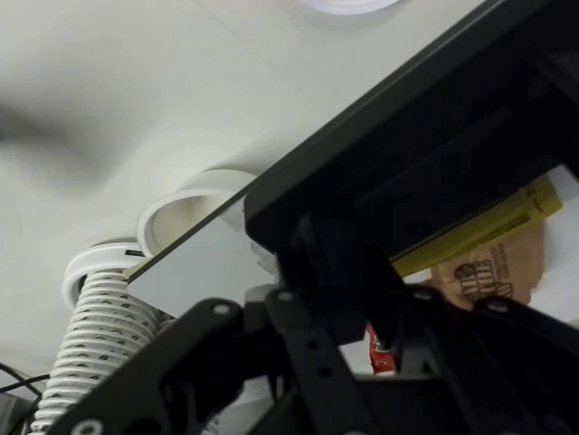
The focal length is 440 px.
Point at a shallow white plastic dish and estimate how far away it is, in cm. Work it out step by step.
Pixel: (177, 215)
Opposite edges: (138, 242), (231, 169)
Apparent size = sqrt((231 - 138)**2 + (242 - 169)**2) = 118 px
True size ~ 10.3 cm
Depth = focal length * true size / apparent size = 440 * 10.3 / 118 = 38.4 cm
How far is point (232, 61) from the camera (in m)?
0.300
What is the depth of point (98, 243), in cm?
50.1
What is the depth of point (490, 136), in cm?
14.8
